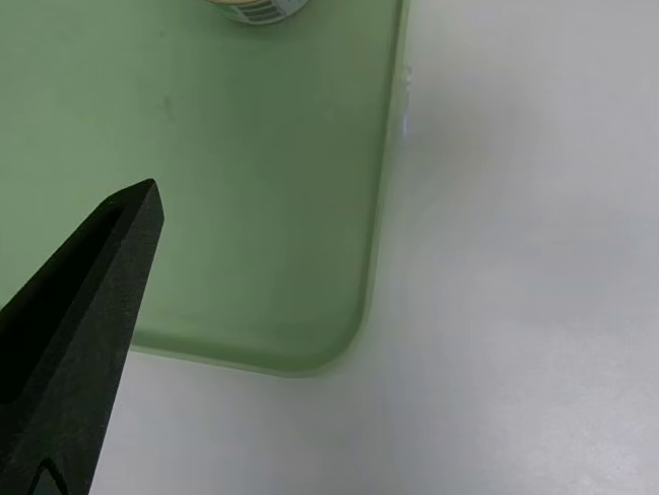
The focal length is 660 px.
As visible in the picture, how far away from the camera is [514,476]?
0.283m

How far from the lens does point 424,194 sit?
0.952 ft

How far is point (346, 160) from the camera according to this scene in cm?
29.5

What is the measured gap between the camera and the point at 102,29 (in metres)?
0.318

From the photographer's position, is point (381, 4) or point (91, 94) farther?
point (91, 94)

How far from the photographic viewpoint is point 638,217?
273 mm

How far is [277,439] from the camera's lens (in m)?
0.304

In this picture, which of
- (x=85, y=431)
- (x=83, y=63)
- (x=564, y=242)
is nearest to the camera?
(x=85, y=431)

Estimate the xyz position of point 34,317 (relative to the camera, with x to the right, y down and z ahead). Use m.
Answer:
(-0.039, 0.009, 0.088)

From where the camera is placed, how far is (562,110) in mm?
279

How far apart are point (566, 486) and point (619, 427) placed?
0.112 feet

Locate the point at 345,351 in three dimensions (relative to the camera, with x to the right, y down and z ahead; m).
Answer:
(0.007, 0.046, 0.297)

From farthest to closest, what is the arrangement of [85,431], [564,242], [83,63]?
1. [83,63]
2. [564,242]
3. [85,431]

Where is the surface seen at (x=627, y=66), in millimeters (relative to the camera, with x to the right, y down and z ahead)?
(127, -77, 273)

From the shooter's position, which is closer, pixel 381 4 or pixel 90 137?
pixel 381 4

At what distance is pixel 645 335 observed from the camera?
272mm

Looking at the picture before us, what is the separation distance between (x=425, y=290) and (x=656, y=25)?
0.489 feet

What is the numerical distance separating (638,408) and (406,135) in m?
0.152

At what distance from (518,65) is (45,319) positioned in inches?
9.60

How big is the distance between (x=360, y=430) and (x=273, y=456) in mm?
43

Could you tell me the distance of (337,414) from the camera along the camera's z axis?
0.298 metres

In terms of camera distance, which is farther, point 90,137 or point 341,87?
point 90,137

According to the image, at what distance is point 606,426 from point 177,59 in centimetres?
25.3
